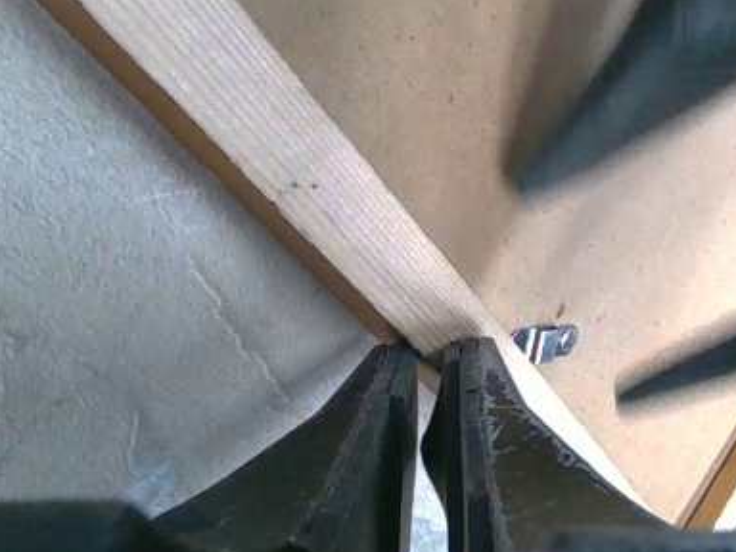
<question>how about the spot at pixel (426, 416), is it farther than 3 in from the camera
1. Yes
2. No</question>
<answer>1</answer>
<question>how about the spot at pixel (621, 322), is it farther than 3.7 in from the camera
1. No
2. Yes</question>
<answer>2</answer>
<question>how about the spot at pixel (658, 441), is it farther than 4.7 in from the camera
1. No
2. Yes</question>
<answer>2</answer>
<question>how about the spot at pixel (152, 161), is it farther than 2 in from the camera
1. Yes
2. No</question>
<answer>1</answer>
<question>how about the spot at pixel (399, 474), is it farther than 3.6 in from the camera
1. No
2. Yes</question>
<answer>2</answer>
